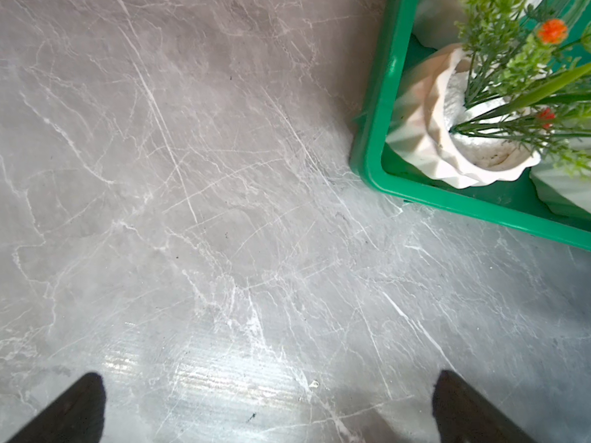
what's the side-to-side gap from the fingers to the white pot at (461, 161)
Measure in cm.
Right 11.2 cm
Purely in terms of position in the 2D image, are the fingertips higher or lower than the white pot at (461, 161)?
Lower
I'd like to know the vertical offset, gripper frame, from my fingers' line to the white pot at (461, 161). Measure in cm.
Up 1.9 cm
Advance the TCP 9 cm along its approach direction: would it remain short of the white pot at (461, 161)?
Yes
